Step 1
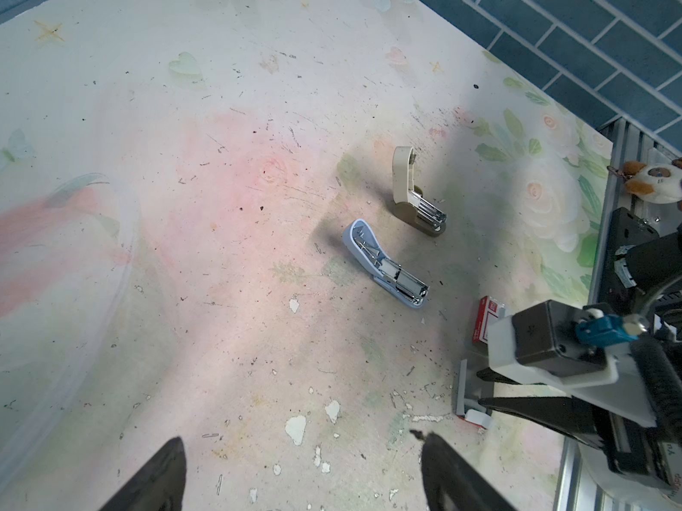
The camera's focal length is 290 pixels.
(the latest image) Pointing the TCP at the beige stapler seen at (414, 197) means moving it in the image up.
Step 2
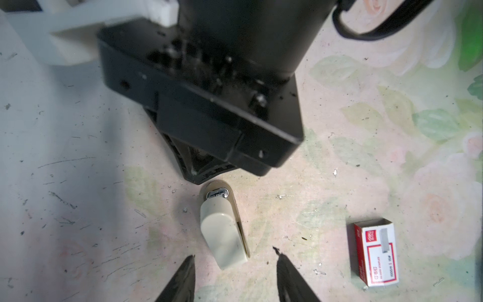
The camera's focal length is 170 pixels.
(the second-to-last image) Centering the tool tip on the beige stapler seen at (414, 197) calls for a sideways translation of 13 centimeters to the right.
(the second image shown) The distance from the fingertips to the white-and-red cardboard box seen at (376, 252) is 14 centimeters.
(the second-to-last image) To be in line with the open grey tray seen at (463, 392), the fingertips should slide 16 centimeters to the right.
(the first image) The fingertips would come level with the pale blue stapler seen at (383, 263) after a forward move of 21 centimeters.
